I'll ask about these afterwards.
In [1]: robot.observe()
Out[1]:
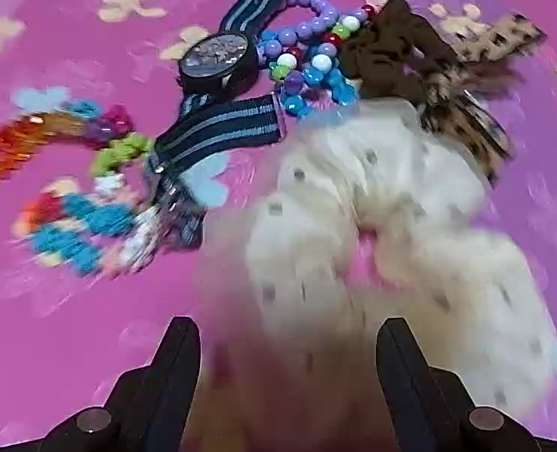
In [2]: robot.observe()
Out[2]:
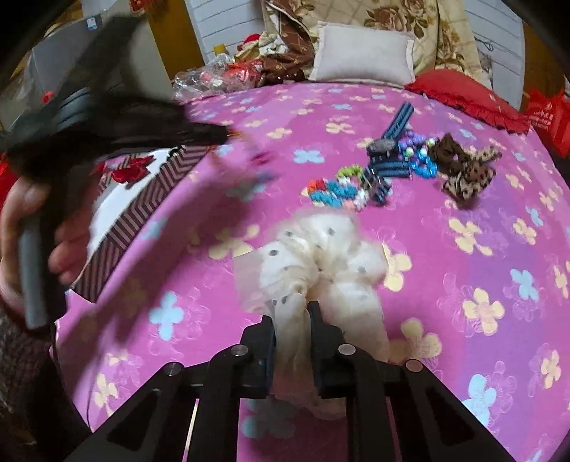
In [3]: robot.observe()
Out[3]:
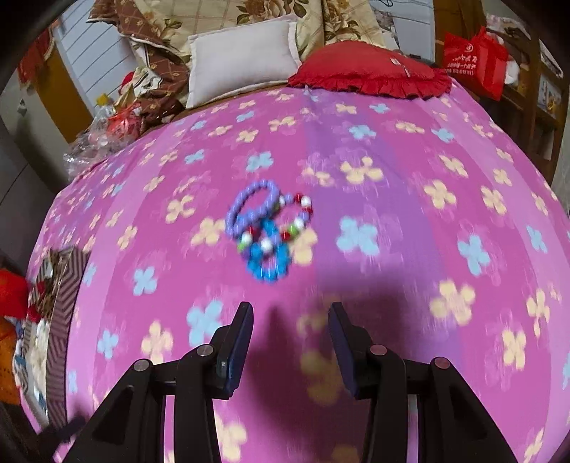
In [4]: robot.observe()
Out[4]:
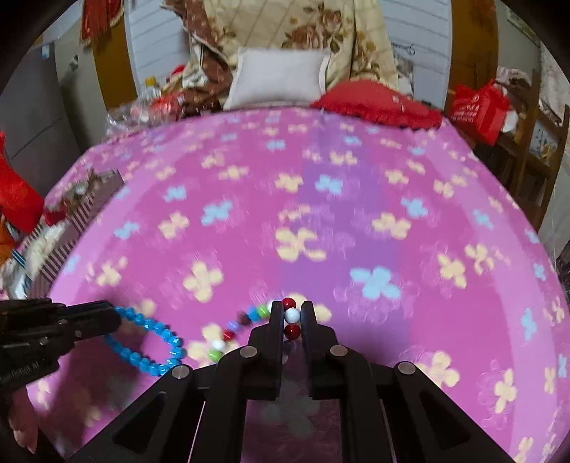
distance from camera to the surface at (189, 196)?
27.8 cm
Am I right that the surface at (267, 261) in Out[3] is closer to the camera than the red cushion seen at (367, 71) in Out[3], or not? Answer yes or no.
yes
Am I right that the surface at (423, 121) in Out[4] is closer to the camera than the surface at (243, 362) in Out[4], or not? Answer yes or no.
no
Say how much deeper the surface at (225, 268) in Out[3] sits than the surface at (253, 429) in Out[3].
7.2 cm
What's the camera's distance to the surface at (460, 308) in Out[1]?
14.0 cm
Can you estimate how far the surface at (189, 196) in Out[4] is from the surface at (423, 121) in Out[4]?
60.2 cm
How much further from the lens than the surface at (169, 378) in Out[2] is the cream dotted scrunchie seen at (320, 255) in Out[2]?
8.2 cm
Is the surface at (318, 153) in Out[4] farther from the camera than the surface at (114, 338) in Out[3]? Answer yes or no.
yes
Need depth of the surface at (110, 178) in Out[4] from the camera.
29.9 cm
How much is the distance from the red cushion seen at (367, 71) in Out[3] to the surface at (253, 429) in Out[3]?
57.6 cm
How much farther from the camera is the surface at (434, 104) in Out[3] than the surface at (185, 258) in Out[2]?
9.2 cm
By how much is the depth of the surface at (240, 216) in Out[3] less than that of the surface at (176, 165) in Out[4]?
13.9 cm
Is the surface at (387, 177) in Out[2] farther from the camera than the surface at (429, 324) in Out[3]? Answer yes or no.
yes
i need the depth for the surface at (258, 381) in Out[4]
7.0 cm
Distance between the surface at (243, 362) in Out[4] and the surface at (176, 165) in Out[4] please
40.0 cm
